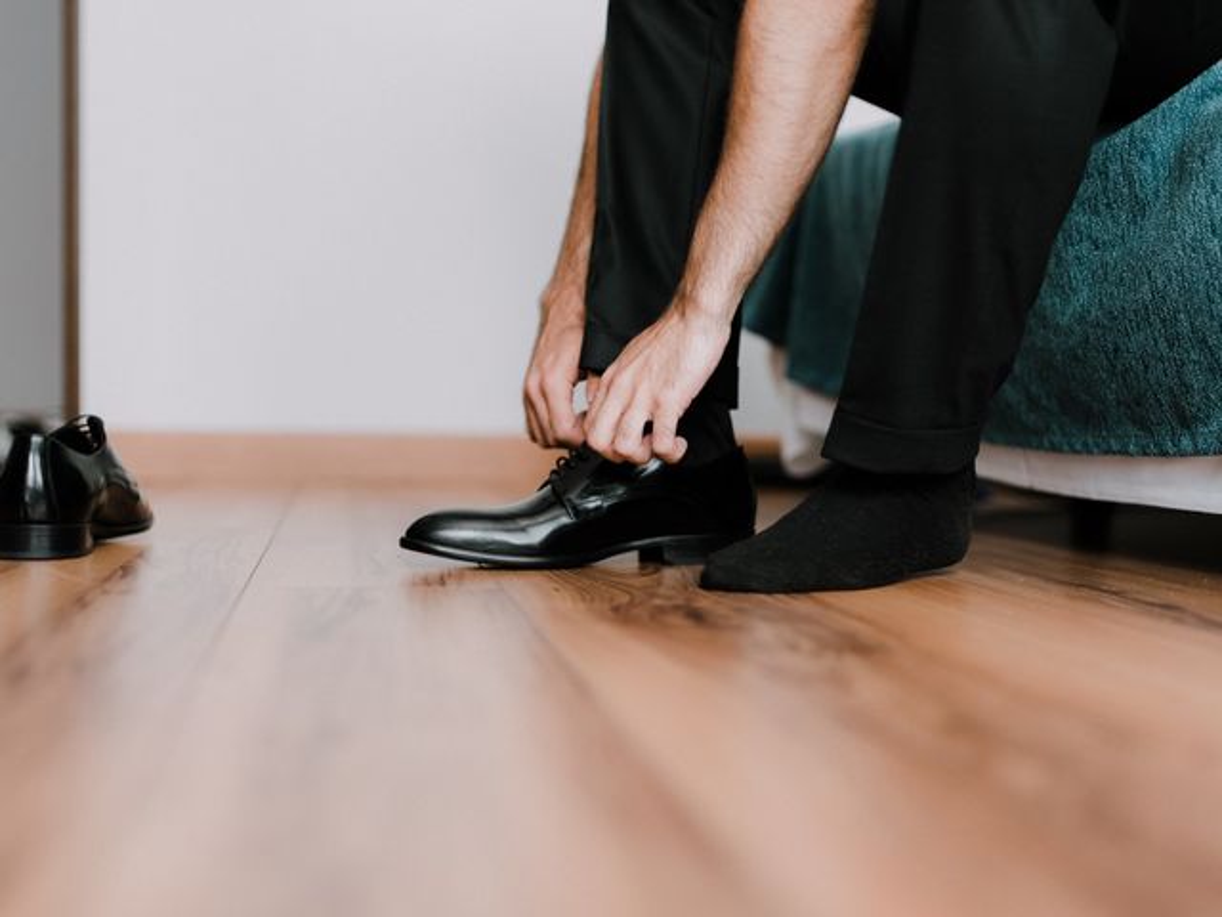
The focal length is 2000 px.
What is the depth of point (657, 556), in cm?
170.4
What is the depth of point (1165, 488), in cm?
173.8
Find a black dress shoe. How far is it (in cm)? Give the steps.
Pixel: (602, 516)
Endpoints: (400, 543), (755, 497)
Size in the image = sqrt((755 - 400)**2 + (543 - 497)**2) = 358 px
Actual size ~ 29.5 cm
Distance = focal length * actual size / size in the image = 2000 * 29.5 / 358 = 164.8 cm
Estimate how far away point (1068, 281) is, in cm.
179.5
